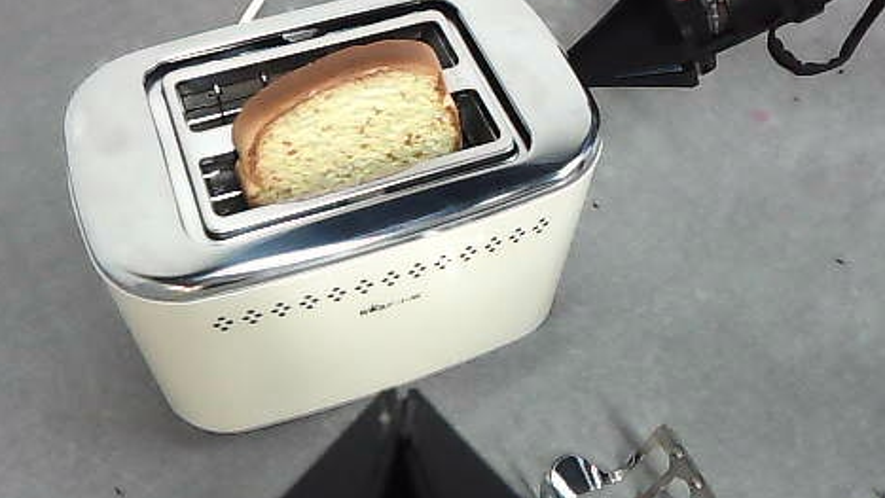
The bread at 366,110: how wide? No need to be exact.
6 cm
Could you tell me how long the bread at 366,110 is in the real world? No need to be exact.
10 cm
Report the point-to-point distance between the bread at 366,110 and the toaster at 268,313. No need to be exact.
10 cm
